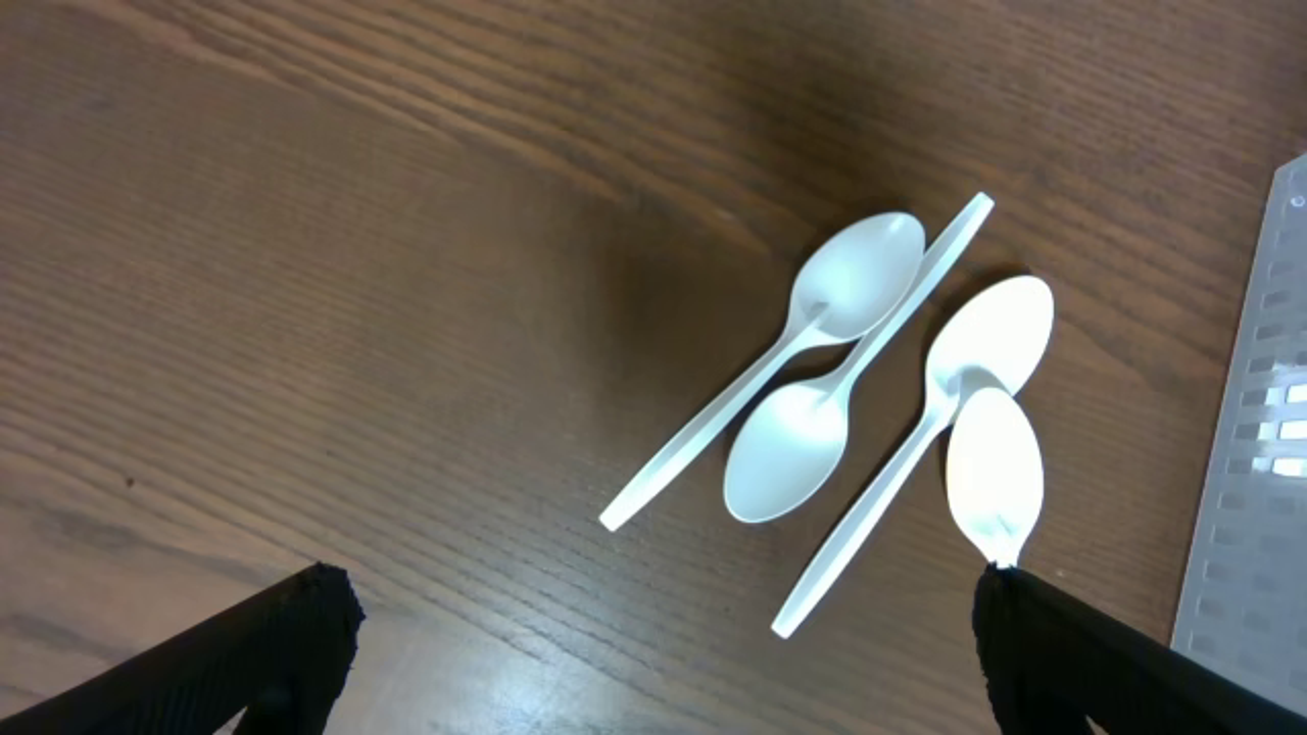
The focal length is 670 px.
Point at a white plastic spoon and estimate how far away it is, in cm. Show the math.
Position in the image: (995, 462)
Endpoints: (946, 477), (1042, 477)
Size in pixels = 1042 - 946 = 96 px
True size ~ 3.7 cm
Distance from the camera = focal length * true size / size in pixels = 670 * 3.7 / 96 = 25.8 cm
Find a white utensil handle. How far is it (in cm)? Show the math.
Position in the image: (854, 527)
Endpoints: (776, 633), (941, 412)
Size in pixels = sqrt((941 - 776)**2 + (633 - 412)**2) = 276 px
True size ~ 10.7 cm
Distance from the camera = focal length * true size / size in pixels = 670 * 10.7 / 276 = 26.0 cm
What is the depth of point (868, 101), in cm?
27.9
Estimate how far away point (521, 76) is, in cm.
27.9
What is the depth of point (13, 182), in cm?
27.2
